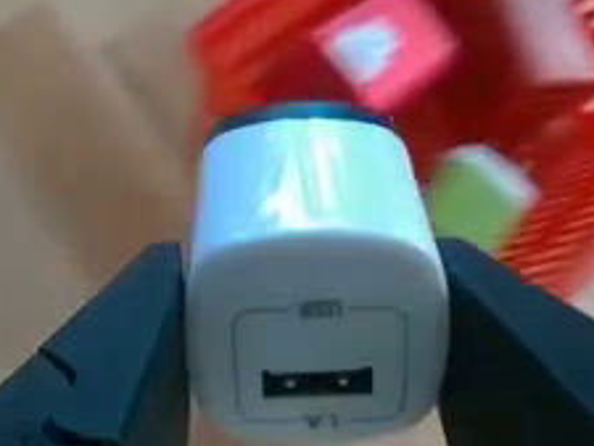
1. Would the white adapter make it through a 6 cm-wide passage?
yes
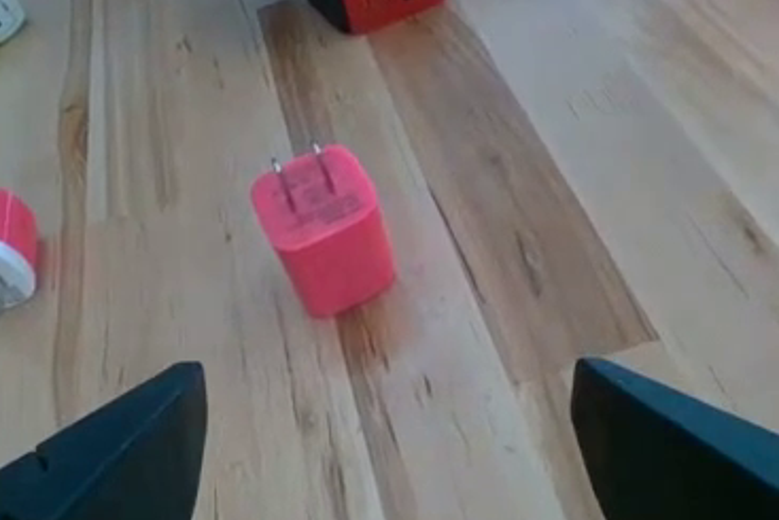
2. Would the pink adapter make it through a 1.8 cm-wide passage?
no
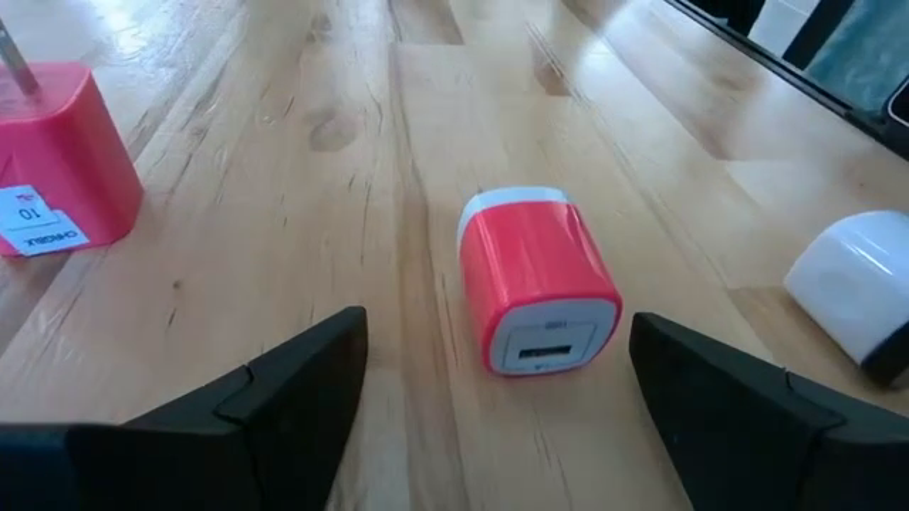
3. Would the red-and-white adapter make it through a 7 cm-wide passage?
yes
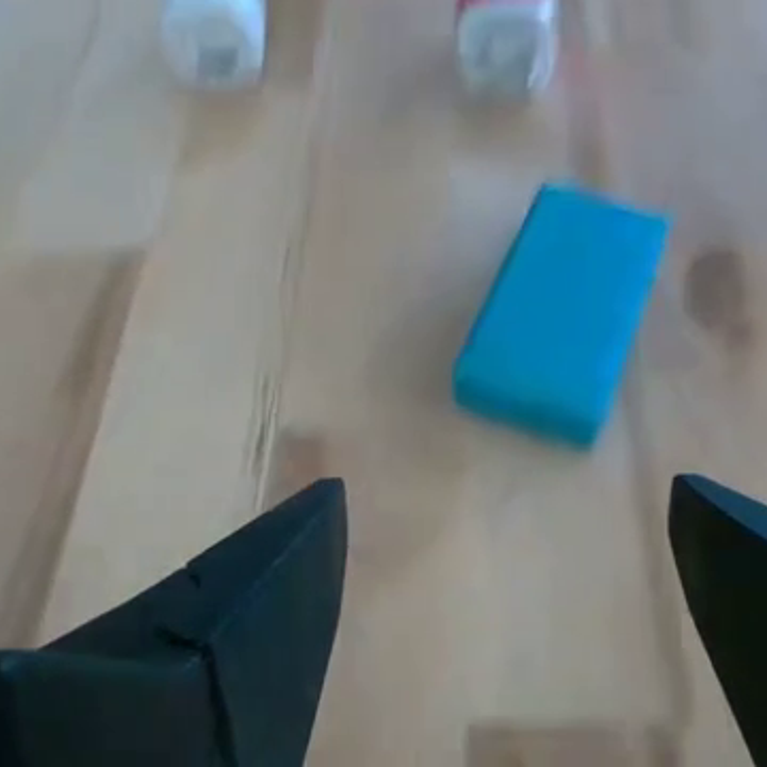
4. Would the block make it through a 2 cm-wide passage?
no
